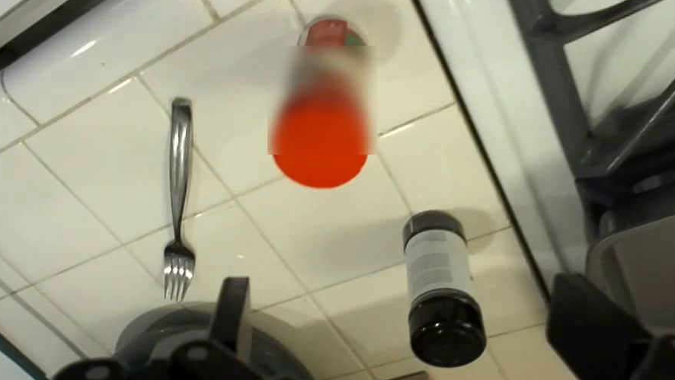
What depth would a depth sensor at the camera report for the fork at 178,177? 39.3 cm.
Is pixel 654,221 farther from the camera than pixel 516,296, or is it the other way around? Pixel 516,296.
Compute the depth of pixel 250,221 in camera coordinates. 42.4 cm.
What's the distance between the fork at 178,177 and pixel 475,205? 21.2 cm.
